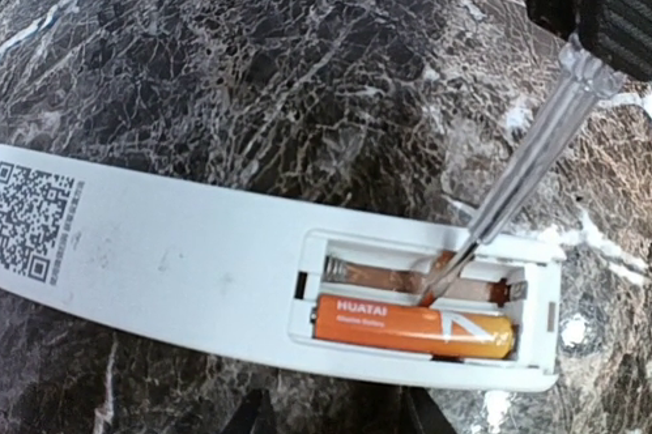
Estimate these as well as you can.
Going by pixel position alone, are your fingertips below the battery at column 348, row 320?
yes
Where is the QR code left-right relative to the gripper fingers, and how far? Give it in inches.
left 2.8 inches
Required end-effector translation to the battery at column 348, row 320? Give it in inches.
right 0.1 inches; up 0.9 inches; forward 0.2 inches
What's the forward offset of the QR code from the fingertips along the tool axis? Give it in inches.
0.6 inches
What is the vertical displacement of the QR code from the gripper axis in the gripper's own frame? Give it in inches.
up 1.7 inches
